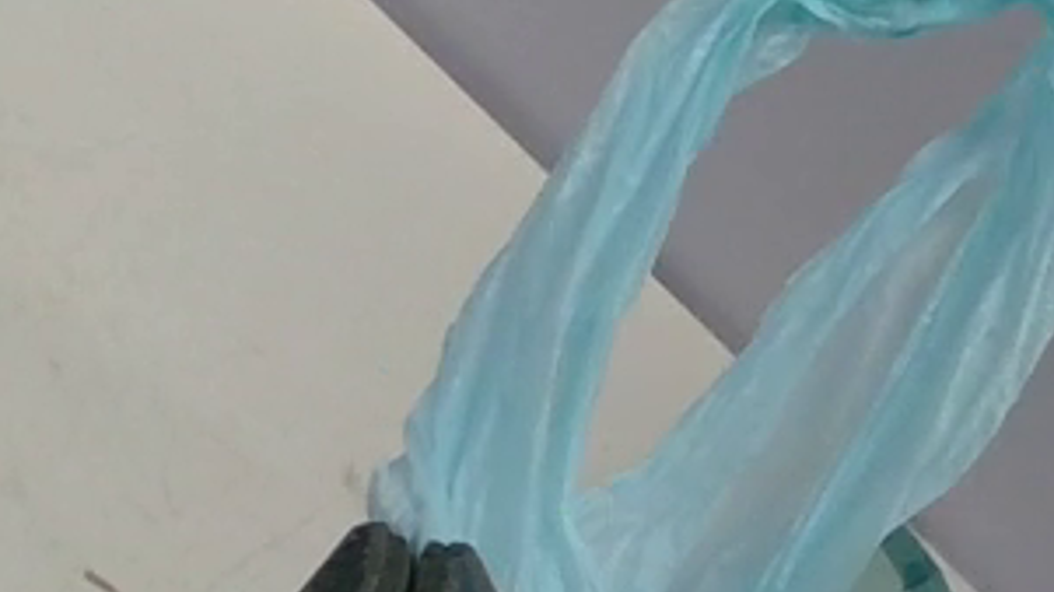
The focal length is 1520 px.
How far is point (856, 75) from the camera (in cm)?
71.4
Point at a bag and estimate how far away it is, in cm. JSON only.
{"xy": [674, 576], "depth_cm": 17.3}
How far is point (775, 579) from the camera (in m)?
0.173
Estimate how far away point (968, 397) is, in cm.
17.7
